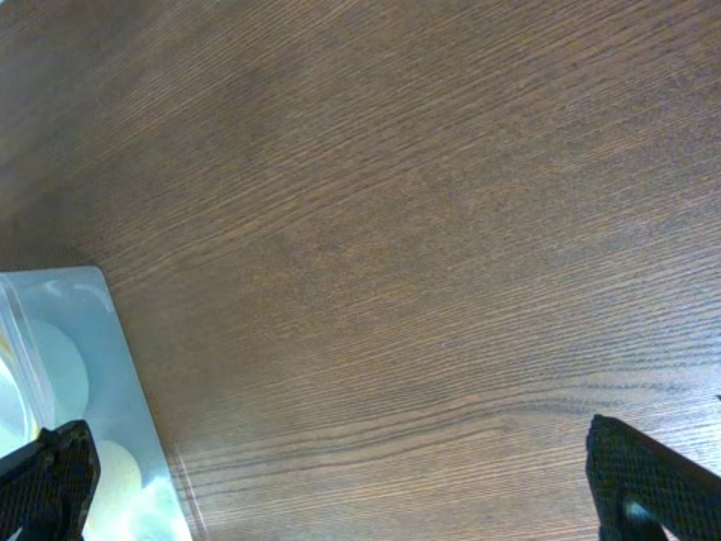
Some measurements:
Question: How far to go forward till I'm level with the container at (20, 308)? A rough figure will do. Reply in plain English.
Answer: Close to 19 cm.

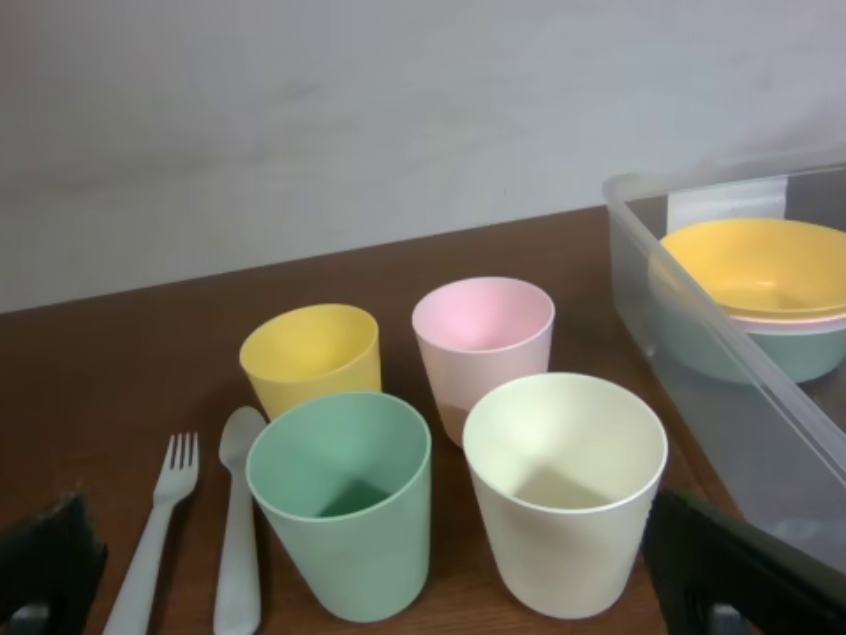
Question: How far to go forward till I'm level with the pale yellow cup at (309, 353)? A rough figure will do. Reply in plain English.
Answer: Close to 24 cm.

